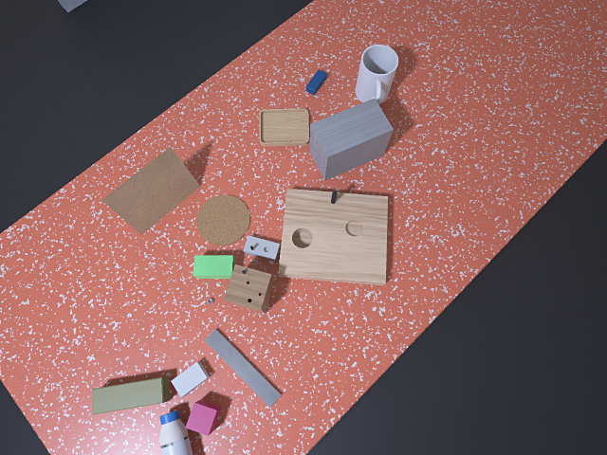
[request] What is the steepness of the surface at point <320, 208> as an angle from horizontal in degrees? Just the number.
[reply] 0
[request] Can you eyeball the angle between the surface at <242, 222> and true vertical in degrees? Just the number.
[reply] 90
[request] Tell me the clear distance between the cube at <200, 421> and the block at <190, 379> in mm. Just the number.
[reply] 21
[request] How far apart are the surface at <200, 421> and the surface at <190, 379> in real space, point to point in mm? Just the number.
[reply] 69
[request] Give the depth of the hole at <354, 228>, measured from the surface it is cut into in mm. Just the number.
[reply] 8
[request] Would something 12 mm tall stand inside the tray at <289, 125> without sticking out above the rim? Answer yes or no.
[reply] no
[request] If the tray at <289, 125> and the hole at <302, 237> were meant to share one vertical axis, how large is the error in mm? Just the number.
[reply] 245
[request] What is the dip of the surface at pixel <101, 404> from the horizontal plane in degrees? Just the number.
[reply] 0
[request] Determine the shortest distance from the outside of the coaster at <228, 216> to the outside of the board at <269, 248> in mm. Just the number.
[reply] 11
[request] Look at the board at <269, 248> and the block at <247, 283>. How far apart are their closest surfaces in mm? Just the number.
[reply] 36
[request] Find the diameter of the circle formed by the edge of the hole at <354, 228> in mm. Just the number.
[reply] 31
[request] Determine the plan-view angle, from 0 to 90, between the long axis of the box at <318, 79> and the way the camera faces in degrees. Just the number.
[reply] 33
